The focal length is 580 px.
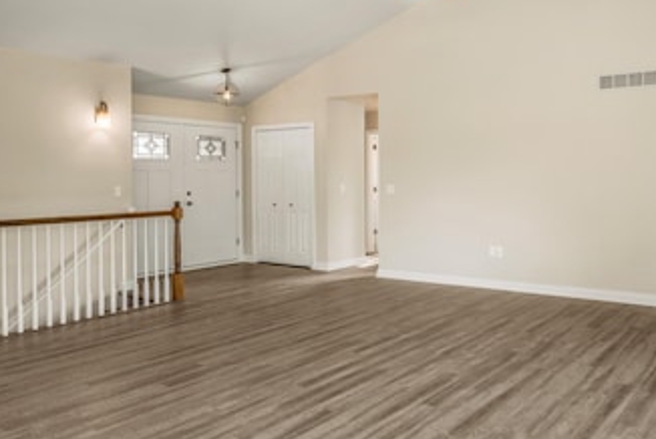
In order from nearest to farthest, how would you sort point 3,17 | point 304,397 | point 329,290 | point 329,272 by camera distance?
point 304,397 → point 3,17 → point 329,290 → point 329,272

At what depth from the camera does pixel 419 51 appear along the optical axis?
706cm

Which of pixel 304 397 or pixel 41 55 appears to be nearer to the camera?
pixel 304 397

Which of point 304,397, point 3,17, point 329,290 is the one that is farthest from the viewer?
point 329,290

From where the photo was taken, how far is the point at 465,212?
267 inches

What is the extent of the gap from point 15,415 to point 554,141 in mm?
5043

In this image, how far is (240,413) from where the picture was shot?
3.49 m

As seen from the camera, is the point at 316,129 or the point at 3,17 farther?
the point at 316,129

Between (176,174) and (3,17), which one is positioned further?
(176,174)

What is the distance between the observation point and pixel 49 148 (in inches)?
264

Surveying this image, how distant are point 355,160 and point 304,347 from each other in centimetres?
442

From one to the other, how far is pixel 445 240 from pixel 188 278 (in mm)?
3426

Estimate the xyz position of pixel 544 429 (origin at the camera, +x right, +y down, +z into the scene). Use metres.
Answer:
(1.13, 1.09, 2.94)

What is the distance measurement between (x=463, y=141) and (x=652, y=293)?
2.70 metres

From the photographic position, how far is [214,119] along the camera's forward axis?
902 cm

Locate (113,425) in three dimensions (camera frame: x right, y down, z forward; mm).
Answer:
(-1086, 1082, 3469)

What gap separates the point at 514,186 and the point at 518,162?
0.28 meters

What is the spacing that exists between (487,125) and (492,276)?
1.76 meters

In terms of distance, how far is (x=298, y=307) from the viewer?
20.2 ft

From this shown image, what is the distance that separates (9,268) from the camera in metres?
6.48

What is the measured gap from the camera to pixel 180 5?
19.3 feet

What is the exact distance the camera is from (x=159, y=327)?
221 inches

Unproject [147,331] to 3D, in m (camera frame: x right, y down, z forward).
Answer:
(-1.47, 0.94, 5.50)
